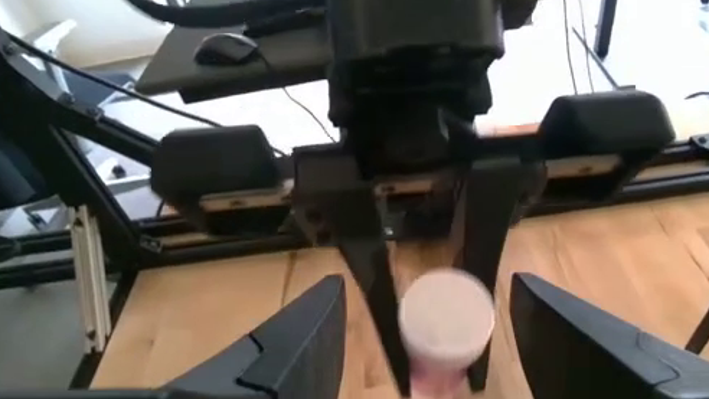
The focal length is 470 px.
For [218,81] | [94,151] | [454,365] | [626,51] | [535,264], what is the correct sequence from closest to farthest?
[454,365] → [535,264] → [94,151] → [218,81] → [626,51]

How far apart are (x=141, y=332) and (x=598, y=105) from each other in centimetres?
49.5

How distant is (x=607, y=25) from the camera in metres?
2.321

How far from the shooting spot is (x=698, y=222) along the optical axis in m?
0.468

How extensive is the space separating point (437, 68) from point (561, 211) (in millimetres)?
430

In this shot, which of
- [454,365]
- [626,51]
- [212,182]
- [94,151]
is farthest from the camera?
[626,51]

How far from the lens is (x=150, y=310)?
528 mm

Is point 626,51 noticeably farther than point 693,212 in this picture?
Yes

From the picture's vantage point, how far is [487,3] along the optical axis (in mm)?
133

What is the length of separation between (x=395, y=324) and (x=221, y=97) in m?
0.778

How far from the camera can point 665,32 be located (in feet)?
8.184

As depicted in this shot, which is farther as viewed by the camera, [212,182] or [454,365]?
[212,182]

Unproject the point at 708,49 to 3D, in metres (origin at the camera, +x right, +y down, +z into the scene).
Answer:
(1.846, -0.785, 2.290)

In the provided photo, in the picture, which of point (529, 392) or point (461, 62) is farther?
point (529, 392)

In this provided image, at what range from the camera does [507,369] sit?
39.4cm

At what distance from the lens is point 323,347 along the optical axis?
8.0 cm

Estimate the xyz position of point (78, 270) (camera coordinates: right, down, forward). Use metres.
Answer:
(-0.287, 0.074, 0.504)

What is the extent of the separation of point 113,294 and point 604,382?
0.579 meters

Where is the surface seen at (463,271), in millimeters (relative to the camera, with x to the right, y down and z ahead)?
(39, 26, 162)

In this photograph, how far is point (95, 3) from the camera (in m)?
3.072

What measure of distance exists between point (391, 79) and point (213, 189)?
0.231 ft

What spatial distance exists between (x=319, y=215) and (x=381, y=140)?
0.120 ft

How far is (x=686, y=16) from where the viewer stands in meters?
2.579
